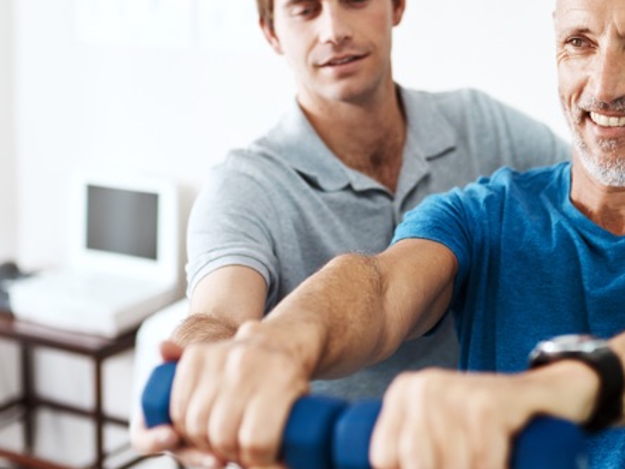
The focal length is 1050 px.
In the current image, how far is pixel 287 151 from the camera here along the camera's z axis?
1.57 metres

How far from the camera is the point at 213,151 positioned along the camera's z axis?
137 inches

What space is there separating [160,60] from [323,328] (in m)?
2.67

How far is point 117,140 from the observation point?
368cm

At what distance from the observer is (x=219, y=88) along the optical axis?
11.2 feet

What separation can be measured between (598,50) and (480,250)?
0.29 meters

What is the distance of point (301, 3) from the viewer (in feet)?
5.33

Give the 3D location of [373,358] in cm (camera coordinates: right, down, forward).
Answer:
(7, 13, 114)

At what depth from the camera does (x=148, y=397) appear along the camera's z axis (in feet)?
2.74

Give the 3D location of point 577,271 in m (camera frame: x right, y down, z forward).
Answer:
(0.31, 0.04, 1.23)

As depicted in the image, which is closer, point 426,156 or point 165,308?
point 426,156

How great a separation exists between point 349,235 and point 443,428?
82 centimetres

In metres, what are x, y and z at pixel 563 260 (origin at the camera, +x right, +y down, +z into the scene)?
(0.30, 0.03, 1.24)

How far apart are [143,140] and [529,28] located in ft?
4.65

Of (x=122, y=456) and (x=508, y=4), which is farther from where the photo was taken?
(x=122, y=456)

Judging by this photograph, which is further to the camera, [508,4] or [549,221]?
[508,4]

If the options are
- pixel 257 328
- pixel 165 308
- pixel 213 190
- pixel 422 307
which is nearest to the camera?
pixel 257 328

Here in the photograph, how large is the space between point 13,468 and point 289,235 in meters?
2.78

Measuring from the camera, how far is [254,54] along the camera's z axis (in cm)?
332

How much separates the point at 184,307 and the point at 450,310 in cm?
190

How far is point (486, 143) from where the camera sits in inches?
67.5

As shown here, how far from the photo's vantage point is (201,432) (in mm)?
815

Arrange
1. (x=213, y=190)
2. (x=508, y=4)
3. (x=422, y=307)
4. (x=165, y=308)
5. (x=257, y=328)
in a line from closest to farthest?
(x=257, y=328) → (x=422, y=307) → (x=213, y=190) → (x=508, y=4) → (x=165, y=308)
